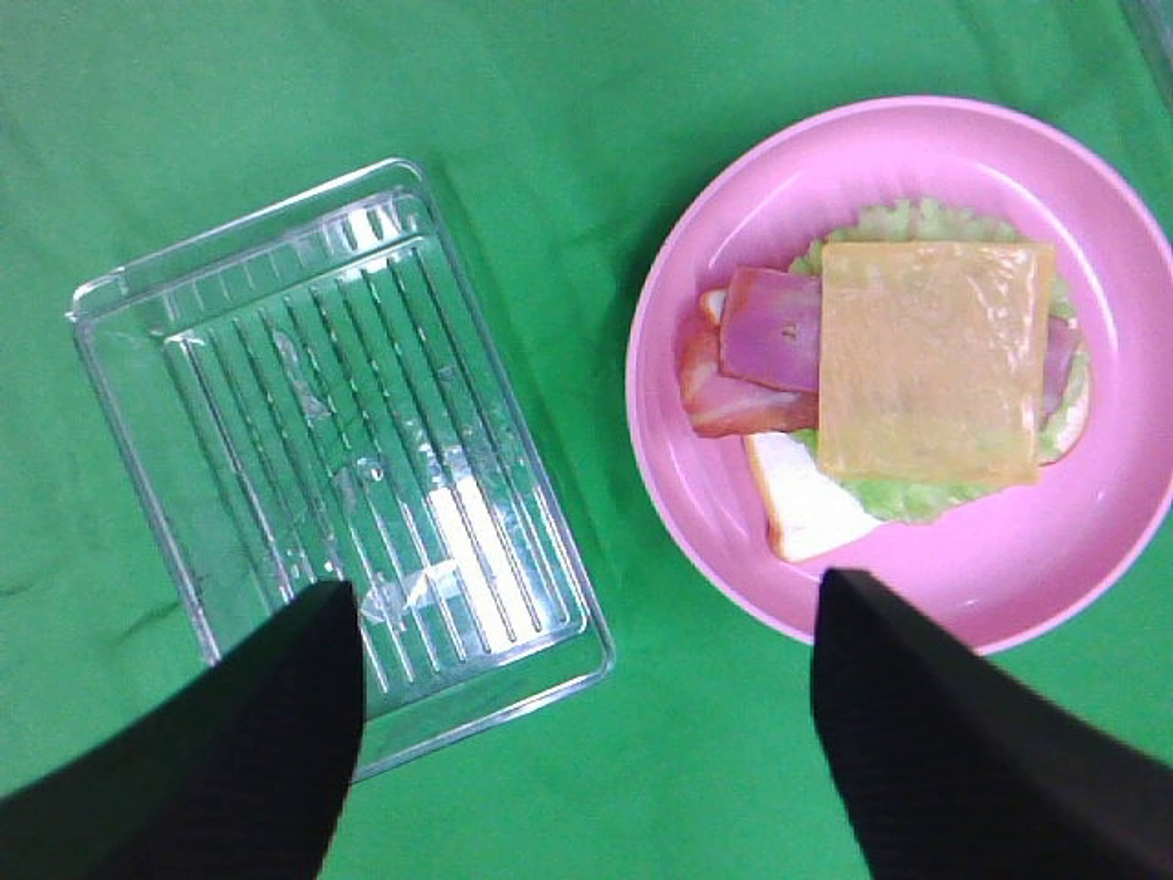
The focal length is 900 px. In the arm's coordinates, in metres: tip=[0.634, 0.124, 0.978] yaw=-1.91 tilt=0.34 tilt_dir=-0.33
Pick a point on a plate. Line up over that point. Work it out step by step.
Plate: at (1019, 558)
Going straight down, the gripper lands at: (572, 463)
Gap right in the image ≈ 0.176 m
Gap up in the image ≈ -0.033 m
Image right, in the arm's axes = (cos(yaw), sin(yaw)) = (cos(-1.91), sin(-1.91)) = (-0.333, -0.943)
Image up, in the arm's axes = (-sin(yaw), cos(yaw)) = (0.943, -0.333)
Move = gap right × image right + gap up × image up = 0.176 × (-0.333, -0.943) + (-0.033) × (0.943, -0.333) = (-0.090, -0.155) m
Target = tip + move = (0.634, 0.124) + (-0.090, -0.155) = (0.544, -0.031) m
Distance to move = √((-0.090)² + (-0.155)²) = 0.179 m
Already lined up (within 0.02 m)? 0.179 ≥ 0.02, so no
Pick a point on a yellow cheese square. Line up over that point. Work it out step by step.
Yellow cheese square: at (935, 325)
Going straight down, the gripper lands at: (572, 463)
Gap right in the image ≈ 0.132 m
Gap up in the image ≈ 0.056 m
Image right, in the arm's axes = (cos(yaw), sin(yaw)) = (cos(-1.91), sin(-1.91)) = (-0.333, -0.943)
Image up, in the arm's axes = (-sin(yaw), cos(yaw)) = (0.943, -0.333)
Move = gap right × image right + gap up × image up = 0.132 × (-0.333, -0.943) + 0.056 × (0.943, -0.333) = (0.009, -0.143) m
Target = tip + move = (0.634, 0.124) + (0.009, -0.143) = (0.643, -0.019) m
Distance to move = √(0.009² + (-0.143)²) = 0.143 m
Already lined up (within 0.02 m)? 0.143 ≥ 0.02, so no
